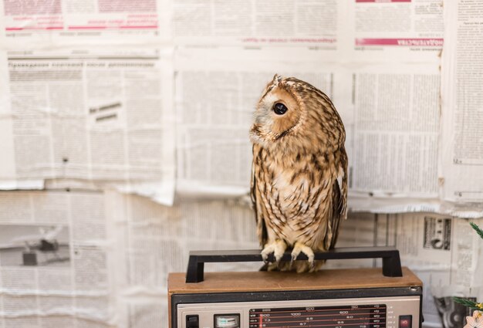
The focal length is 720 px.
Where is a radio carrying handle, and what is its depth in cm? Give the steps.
Location: (257, 257)
Endpoints: (187, 263), (399, 257)
Size in the image = sqrt((399 - 187)^2 + (263 - 257)^2) = 212 px
Real size: about 31.0 cm
Depth = focal length * real size / size in the image = 720 * 31.0 / 212 = 105.3 cm
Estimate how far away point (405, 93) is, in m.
1.175
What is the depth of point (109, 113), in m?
1.230
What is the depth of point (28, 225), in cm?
127.0
